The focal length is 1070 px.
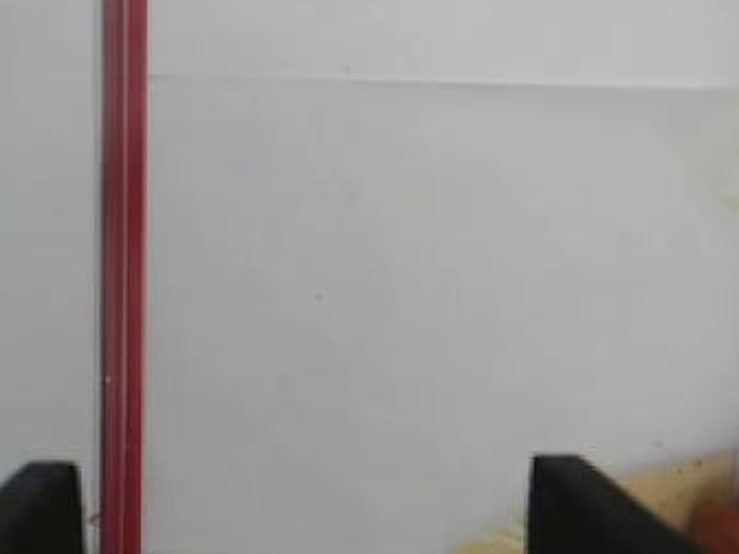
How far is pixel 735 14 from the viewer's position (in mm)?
262

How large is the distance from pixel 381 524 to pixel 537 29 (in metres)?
0.13

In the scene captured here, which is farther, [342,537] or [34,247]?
[342,537]

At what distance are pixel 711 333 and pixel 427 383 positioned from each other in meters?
0.07

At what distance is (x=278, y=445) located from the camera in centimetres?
27.4

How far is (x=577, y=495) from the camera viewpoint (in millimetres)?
106

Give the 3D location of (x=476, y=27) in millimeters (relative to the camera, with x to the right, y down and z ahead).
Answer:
(25, -59, 258)

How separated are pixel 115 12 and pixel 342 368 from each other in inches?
4.02

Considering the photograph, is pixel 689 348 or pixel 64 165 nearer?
pixel 64 165

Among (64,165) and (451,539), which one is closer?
(64,165)

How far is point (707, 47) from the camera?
263mm

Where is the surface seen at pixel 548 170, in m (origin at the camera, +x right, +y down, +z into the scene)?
(0.043, -0.026, 0.266)

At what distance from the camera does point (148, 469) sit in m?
0.27

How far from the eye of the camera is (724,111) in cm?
26.6

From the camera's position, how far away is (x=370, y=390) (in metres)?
0.27

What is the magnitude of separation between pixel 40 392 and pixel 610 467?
0.15 meters

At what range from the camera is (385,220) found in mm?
265

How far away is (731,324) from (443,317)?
0.236 ft

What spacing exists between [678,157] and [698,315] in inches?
1.58

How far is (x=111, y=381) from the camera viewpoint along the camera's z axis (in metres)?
0.27

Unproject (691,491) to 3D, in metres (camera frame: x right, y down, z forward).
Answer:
(0.083, 0.055, 0.285)
